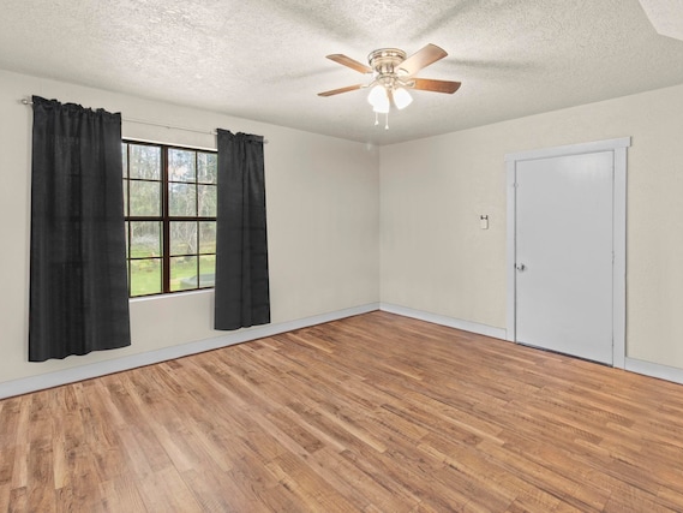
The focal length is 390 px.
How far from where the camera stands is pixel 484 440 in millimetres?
2473

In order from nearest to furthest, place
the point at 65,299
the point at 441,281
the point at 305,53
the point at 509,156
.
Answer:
the point at 305,53
the point at 65,299
the point at 509,156
the point at 441,281

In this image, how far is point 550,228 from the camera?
4.13 m

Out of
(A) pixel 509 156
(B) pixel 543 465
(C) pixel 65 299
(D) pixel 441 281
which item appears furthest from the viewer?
(D) pixel 441 281

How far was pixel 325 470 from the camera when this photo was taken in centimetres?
219

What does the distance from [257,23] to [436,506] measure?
280cm

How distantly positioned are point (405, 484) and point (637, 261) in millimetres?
3071

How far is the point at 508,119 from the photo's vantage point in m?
4.40

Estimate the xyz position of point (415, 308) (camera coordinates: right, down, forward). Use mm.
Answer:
(1083, 748, 5628)

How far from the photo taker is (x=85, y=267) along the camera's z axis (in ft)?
11.2

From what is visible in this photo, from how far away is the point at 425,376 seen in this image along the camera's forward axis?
3.54 meters

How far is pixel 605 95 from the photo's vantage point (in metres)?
3.53

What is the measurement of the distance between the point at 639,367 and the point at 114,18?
491 centimetres

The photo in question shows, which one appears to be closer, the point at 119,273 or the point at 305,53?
the point at 305,53

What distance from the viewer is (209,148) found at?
13.9 feet

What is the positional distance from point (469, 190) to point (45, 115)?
14.3 ft

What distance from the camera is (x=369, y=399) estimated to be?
3084 mm

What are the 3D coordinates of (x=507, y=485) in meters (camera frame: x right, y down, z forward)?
(0.87, 1.21, 2.04)

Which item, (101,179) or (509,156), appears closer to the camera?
(101,179)

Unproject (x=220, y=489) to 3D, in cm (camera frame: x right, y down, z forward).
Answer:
(-63, 122, 205)

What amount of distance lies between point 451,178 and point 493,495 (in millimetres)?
3879

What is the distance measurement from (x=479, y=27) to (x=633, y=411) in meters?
2.88

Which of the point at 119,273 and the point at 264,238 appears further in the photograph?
the point at 264,238
